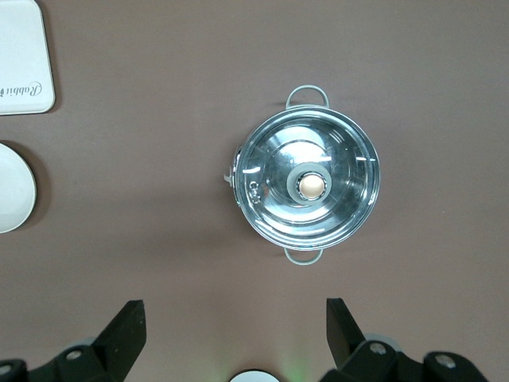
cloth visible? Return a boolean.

False

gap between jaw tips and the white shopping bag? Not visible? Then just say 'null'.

null

